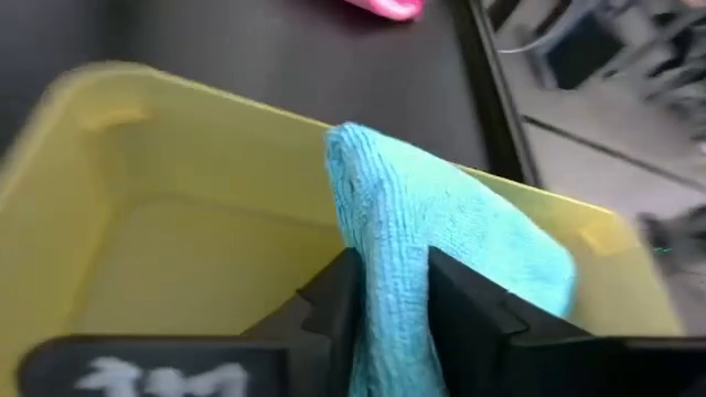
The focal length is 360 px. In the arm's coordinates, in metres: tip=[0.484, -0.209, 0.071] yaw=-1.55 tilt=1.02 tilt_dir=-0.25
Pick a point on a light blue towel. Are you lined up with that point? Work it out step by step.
Light blue towel: pixel (442, 238)
Going straight down, the gripper lands at: (389, 260)
Offset right in the picture ≈ 0.013 m
Offset up in the picture ≈ 0.005 m
Picture right, in the arm's axes = (cos(yaw), sin(yaw)) = (cos(-1.55), sin(-1.55)) = (0.021, -1.000)
Picture up, in the arm's axes = (-sin(yaw), cos(yaw)) = (1.000, 0.021)
Move = offset right × picture right + offset up × picture up = 0.013 × (0.021, -1.000) + 0.005 × (1.000, 0.021) = (0.005, -0.013) m
Target = tip + move = (0.484, -0.209) + (0.005, -0.013) = (0.489, -0.222) m
Distance to move = √(0.005² + (-0.013)²) = 0.014 m
Lined up (within 0.02 m)? 0.014 < 0.02, so yes
